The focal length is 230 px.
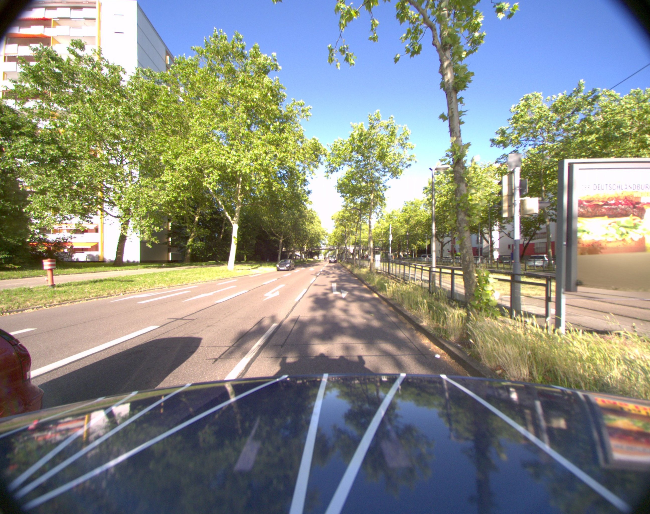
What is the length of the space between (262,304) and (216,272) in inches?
533

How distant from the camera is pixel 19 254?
46.9 feet

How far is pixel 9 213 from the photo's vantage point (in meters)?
13.5

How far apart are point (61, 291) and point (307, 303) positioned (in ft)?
34.9

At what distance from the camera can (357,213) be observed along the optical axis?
2655 cm

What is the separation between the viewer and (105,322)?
6670mm

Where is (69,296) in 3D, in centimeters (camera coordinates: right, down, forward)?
(-1047, 152, 930)

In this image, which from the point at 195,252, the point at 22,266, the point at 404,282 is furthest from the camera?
the point at 195,252

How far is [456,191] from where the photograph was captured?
14.0ft

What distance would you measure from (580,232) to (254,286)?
1359 centimetres

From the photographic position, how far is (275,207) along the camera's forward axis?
25685mm

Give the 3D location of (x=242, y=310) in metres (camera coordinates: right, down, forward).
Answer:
(-2.85, 1.71, 7.74)

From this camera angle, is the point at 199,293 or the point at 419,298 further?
the point at 199,293

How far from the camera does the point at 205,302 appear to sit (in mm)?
9251

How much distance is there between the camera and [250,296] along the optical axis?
10422 millimetres

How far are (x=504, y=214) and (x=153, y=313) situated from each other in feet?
35.7

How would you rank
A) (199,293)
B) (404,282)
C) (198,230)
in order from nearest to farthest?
(404,282), (199,293), (198,230)

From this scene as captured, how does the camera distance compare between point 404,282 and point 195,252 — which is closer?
point 404,282

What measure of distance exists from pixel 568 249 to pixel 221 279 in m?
18.4

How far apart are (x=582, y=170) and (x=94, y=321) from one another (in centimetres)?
1115

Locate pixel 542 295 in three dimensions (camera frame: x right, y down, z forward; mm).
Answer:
(3382, 557, 3570)

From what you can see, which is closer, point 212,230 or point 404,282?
point 404,282

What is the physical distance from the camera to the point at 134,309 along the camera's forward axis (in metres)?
8.22
